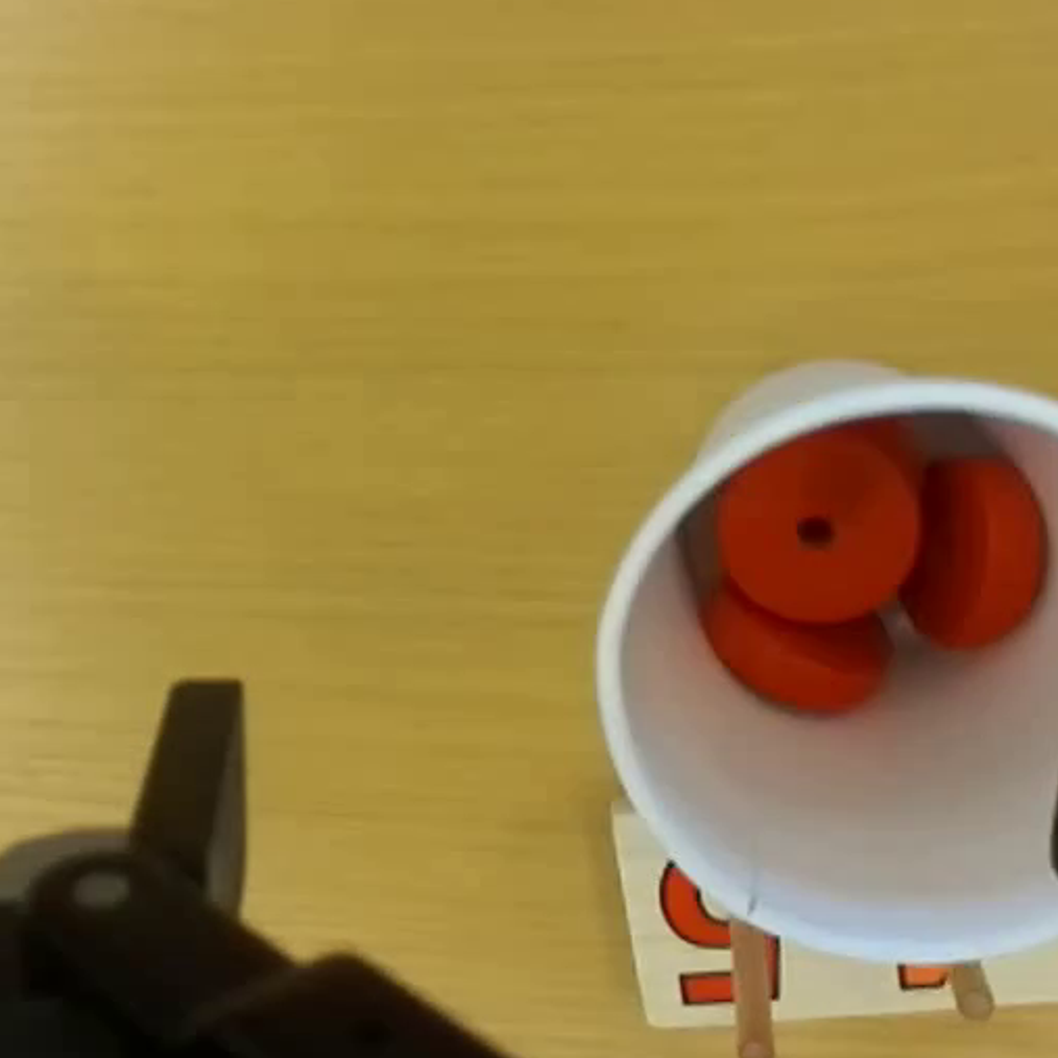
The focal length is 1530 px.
Is more or less of the white cup found on the photo's left half than on its right half? Answer in JSON.

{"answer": "less"}

If you index the photo as a matrix with rows counted from the top, does the white cup sit in a later row than the red disc at (823, 499)? Answer in JSON.

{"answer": "yes"}

Suppose the white cup moved straight down the image without any sideways drift. Would it end up in the left half of the frame? Answer in JSON.

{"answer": "no"}

Which has less clearance from the photo's bottom edge, the white cup or the red-orange disc at (979, 572)? Answer in JSON.

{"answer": "the white cup"}

If the camera rolled a full turn around its lens axis, which side of the image would the red disc at (823, 499) be on, left or right? Answer in JSON.

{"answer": "right"}

